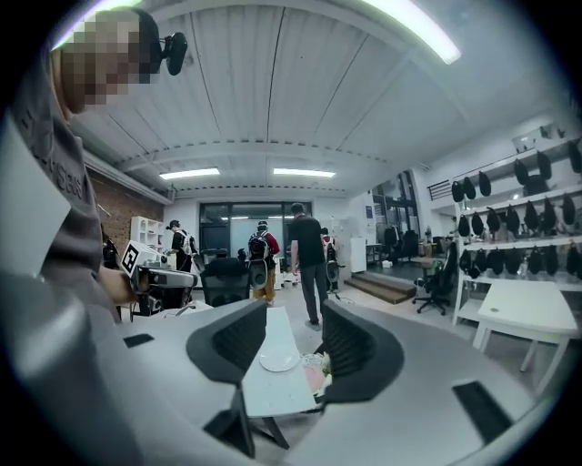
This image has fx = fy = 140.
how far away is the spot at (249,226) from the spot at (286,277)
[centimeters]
191 centimetres.
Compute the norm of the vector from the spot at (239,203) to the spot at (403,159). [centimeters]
451 centimetres.
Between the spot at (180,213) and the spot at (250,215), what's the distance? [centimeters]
219 centimetres.
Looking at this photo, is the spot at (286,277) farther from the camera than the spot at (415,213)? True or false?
False.
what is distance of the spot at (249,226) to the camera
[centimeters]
412 centimetres.
